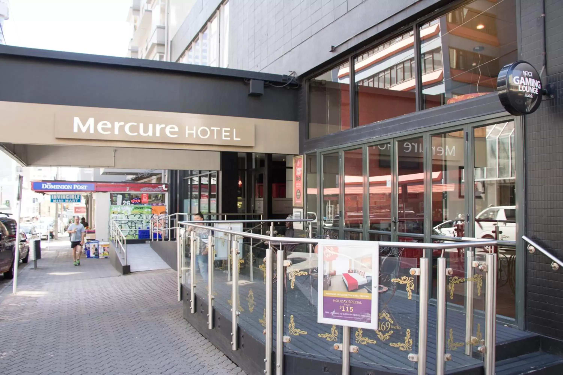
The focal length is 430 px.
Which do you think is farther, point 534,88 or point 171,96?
point 171,96

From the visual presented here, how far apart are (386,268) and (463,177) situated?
306cm

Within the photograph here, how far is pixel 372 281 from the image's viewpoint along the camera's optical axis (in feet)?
12.1

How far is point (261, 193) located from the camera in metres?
14.5

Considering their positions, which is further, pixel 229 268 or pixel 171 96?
pixel 171 96

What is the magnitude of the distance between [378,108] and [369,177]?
1299mm

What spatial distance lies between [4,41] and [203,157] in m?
15.4

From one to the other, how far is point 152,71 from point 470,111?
20.5 ft

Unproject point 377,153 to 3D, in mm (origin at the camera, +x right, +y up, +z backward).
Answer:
(1764, 626, -7855)

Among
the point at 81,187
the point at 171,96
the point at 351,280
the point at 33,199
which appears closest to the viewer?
the point at 351,280

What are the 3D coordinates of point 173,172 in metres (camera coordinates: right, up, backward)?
(-5.87, 0.83, -23.20)

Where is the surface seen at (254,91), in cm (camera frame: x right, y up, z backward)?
(-62, 217, -966)

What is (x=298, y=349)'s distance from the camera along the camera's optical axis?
4184 mm

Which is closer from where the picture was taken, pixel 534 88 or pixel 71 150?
pixel 534 88

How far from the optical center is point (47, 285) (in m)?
11.2

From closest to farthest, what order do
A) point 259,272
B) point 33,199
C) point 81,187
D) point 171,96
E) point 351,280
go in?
point 351,280 < point 259,272 < point 171,96 < point 81,187 < point 33,199

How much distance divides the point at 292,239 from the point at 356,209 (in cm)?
437

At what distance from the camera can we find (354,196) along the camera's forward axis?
8.39 metres

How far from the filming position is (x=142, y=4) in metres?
33.7

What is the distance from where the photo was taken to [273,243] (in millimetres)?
4367

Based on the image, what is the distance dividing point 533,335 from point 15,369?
616cm

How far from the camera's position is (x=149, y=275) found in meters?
12.3

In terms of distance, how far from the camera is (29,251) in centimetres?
1744
